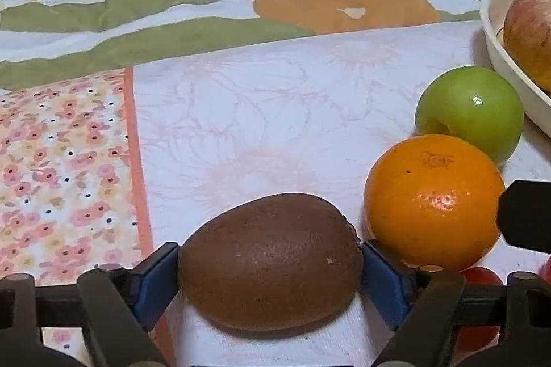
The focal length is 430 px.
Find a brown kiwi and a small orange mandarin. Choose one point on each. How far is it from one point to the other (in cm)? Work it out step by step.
Brown kiwi: pixel (279, 261), depth ≈ 12.8 cm
Small orange mandarin: pixel (431, 194), depth ≈ 14.1 cm
Difference in the image plane ≈ 5.7 cm
Depth difference = 14.1 - 12.8 = 1.3 cm
Distance = √(difference in the image plane² + depth difference²) = √(5.7² + 1.3²) = 5.8 cm
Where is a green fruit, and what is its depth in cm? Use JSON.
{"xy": [472, 105], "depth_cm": 16.9}
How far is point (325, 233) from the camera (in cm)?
13.4
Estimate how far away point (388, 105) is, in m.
0.229
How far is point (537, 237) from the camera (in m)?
0.091
